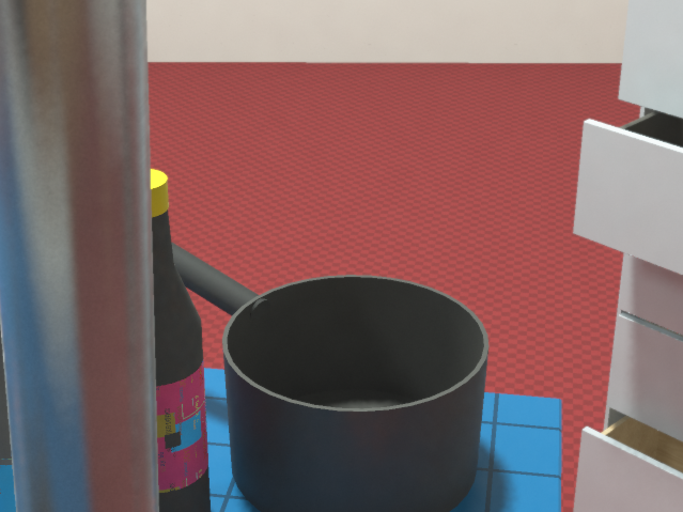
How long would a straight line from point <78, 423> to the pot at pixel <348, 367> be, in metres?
0.593
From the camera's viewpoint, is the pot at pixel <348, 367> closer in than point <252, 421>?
No.
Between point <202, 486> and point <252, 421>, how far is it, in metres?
0.051
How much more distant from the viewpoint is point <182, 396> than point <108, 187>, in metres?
0.431
